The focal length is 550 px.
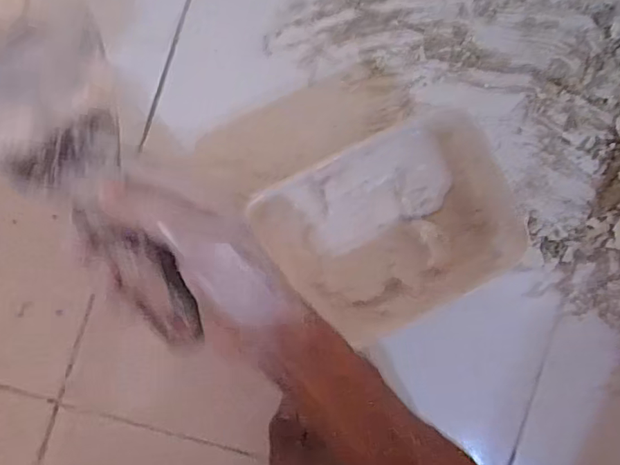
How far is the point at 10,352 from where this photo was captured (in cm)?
46.0

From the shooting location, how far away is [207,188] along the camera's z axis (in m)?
0.456

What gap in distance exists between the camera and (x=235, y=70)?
473 mm

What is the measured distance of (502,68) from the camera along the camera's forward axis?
0.492 metres

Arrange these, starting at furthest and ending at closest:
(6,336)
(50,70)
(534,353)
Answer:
(534,353) → (6,336) → (50,70)

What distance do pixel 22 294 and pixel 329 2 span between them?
1.167 ft

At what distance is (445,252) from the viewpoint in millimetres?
459

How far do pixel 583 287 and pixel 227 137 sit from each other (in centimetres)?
35.5

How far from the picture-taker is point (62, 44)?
0.271 m

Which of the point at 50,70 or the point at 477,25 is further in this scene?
the point at 477,25

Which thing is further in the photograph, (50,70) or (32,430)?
(32,430)

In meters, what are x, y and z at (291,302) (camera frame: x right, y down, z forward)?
(-0.010, 0.039, 0.299)

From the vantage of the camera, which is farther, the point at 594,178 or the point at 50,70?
the point at 594,178

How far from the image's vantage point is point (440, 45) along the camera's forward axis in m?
0.486

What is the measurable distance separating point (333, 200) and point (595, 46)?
0.288 meters

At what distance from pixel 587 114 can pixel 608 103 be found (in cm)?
2.5

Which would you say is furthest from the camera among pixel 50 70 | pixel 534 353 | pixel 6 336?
pixel 534 353

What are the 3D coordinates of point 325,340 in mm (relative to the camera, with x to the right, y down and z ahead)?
(9, 62, 311)

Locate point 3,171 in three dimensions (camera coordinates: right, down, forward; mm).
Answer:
(-156, -31, 284)

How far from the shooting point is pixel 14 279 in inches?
17.88

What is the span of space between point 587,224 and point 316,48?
0.963 ft

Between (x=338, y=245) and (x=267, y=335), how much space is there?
179mm

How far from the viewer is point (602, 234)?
19.54 inches
